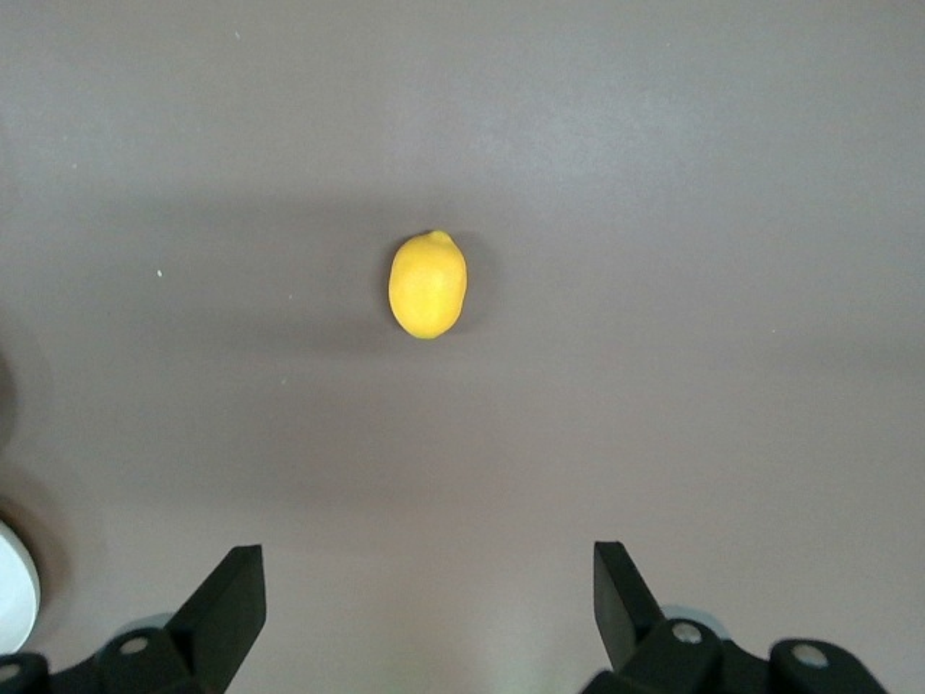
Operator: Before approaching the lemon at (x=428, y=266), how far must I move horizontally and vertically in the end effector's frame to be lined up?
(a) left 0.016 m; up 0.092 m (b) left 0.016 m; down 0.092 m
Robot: (a)
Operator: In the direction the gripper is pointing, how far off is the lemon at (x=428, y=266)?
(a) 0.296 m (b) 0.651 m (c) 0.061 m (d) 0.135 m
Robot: (a)
